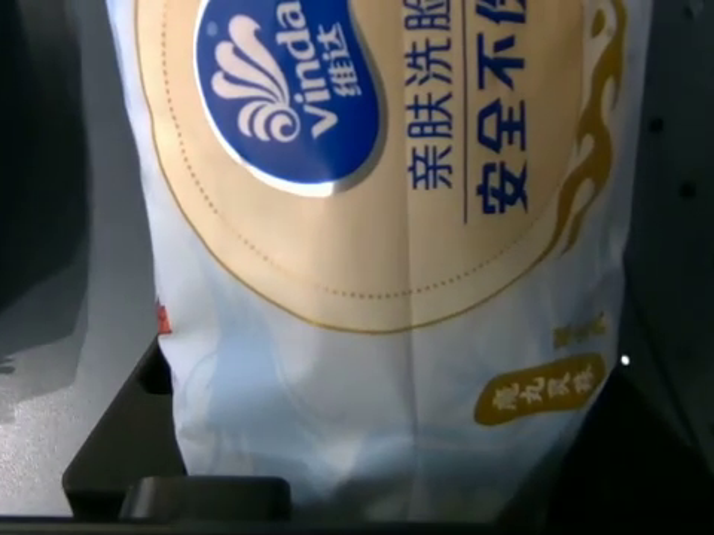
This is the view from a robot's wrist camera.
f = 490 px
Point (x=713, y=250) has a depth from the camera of 17cm.
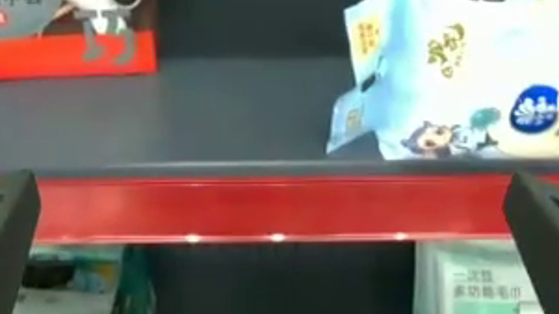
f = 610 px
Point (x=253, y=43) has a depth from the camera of 48cm.
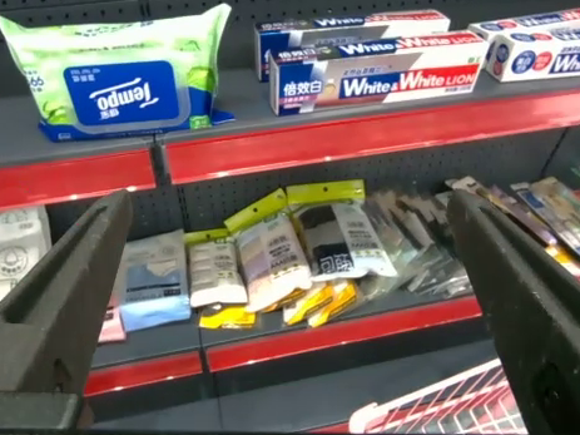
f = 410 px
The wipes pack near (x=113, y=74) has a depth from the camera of 36cm.
